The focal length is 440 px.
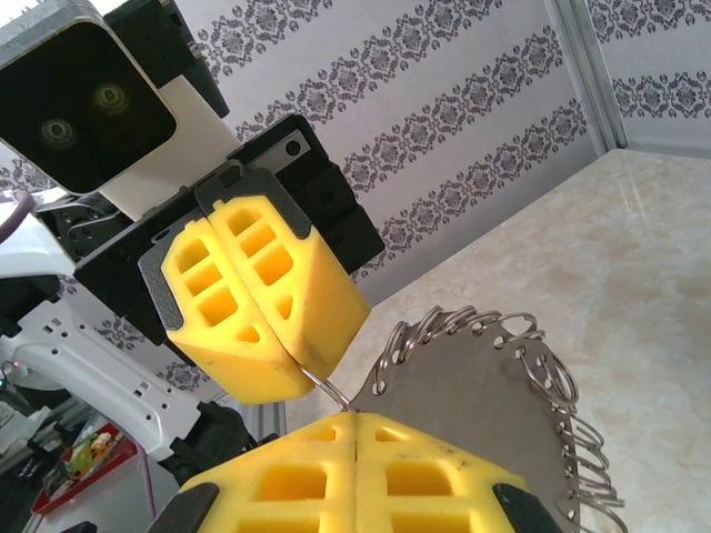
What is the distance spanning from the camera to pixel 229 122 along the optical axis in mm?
677

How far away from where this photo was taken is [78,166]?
0.442 ft

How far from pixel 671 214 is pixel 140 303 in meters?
0.627

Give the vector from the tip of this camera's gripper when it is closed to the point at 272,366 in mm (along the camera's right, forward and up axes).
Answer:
(-21, 12, 12)

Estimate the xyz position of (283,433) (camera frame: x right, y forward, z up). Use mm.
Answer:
(-103, 625, -233)

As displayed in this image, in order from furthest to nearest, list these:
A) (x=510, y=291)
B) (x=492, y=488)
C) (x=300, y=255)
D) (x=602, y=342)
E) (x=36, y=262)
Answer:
(x=510, y=291) > (x=602, y=342) > (x=36, y=262) > (x=300, y=255) > (x=492, y=488)

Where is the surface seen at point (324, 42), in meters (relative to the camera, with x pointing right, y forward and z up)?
(-0.047, 0.664, 0.349)

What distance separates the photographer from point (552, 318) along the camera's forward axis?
20.59 inches

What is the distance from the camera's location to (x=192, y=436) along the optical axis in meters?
0.463

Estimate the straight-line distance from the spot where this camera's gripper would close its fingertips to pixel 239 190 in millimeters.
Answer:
89

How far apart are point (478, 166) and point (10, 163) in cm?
74.3

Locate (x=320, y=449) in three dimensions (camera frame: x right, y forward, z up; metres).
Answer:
(-0.006, 0.074, -0.030)

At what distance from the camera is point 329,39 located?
66.4cm

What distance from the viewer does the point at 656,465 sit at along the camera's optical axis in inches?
13.31

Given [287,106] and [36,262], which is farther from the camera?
[287,106]

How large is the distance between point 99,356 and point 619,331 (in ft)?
1.752

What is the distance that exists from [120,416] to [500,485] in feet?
1.547

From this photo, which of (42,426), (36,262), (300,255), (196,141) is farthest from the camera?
(42,426)

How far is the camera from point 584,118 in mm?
787

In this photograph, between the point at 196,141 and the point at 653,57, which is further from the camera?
the point at 653,57

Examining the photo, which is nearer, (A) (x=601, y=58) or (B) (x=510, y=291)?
(B) (x=510, y=291)

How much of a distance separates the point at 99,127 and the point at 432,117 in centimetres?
67.5

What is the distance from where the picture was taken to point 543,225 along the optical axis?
27.20 inches

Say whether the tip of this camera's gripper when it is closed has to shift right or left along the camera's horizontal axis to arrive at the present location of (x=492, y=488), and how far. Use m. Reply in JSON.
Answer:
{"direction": "right", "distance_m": 0.019}

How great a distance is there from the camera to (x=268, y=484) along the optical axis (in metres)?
0.069

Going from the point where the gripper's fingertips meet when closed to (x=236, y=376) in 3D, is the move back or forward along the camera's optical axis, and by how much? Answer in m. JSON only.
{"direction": "forward", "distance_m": 0.023}

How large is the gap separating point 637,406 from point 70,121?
0.450 metres
